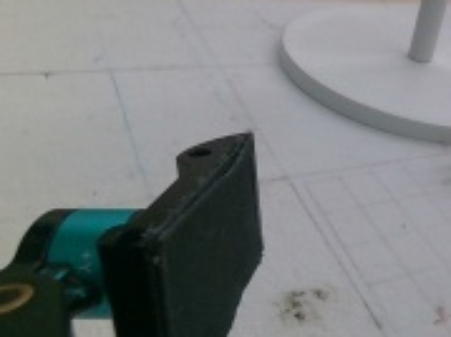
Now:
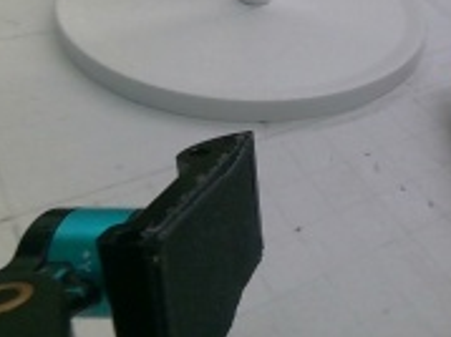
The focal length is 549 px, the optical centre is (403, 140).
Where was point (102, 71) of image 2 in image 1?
[325, 93]
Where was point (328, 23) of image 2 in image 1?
out of view
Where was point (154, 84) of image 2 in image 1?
[367, 104]
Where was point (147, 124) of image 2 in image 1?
[360, 133]
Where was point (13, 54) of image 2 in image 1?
[256, 75]
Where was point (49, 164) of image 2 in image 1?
[300, 149]
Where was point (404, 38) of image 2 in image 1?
out of view
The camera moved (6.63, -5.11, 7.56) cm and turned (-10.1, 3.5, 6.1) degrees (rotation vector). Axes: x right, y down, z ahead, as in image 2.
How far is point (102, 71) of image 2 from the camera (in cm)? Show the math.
In image 1: (325, 93)
Lens distortion: small
Corrected for the turn = (325, 93) rotated by (10.1, -3.5, -6.1) degrees = (277, 3)
Parallax in x = 277 - 102 = 175 px
Pixels from centre = 277 - 403 = -126 px
Depth = (focal length × move right - pixels from centre × move ahead) / parallax = (549 × 6.63 - (-126) × 7.56) / 175 = (3639.87 - (-952.56)) / 175 = 4592.43 / 175 = 26.2 cm
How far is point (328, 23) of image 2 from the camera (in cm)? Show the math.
In image 1: out of view, so can't triangulate
Depth by eye ≈ 32.1 cm
